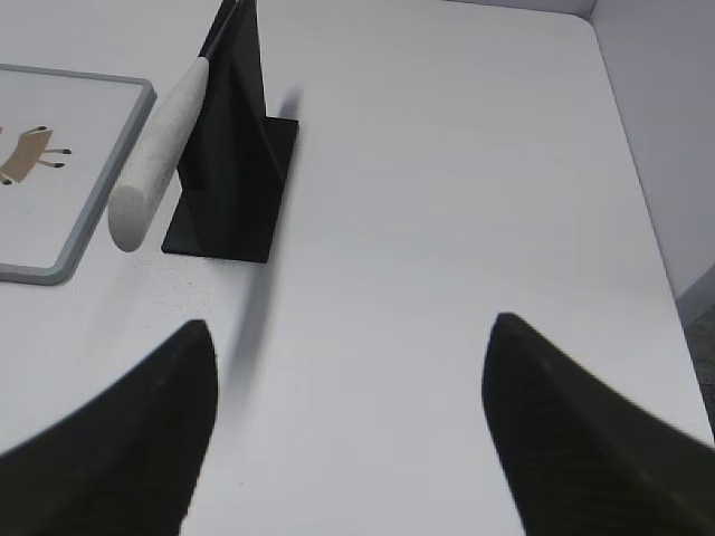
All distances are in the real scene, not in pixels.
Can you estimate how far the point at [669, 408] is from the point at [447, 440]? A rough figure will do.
around 0.15 meters

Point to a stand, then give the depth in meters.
[236, 134], 0.39 meters

